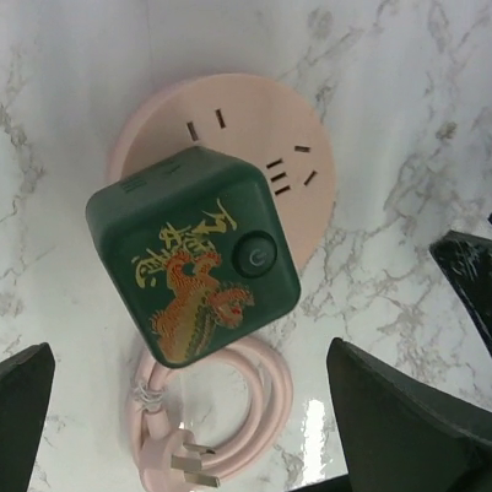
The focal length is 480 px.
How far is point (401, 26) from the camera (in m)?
0.23
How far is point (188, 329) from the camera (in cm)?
15.7
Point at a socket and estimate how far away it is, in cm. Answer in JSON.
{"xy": [248, 117], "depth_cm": 19.6}
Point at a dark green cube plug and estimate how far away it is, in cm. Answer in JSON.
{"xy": [188, 233], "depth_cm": 14.4}
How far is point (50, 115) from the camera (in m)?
0.20
